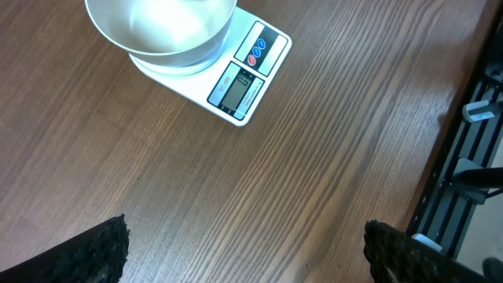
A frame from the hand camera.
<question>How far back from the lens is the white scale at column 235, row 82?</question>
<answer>347 mm</answer>
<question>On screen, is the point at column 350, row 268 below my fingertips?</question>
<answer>yes</answer>
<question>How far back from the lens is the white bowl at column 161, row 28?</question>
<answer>336 mm</answer>
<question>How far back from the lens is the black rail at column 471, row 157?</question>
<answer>348 mm</answer>
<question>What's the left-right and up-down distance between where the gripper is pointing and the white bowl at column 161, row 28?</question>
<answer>left: 120 mm and up: 60 mm</answer>
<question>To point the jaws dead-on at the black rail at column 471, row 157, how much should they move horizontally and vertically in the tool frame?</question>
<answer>right: 304 mm and down: 100 mm</answer>
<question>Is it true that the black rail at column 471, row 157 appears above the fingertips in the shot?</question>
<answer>yes</answer>
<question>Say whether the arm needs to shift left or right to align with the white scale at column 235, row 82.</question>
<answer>left</answer>
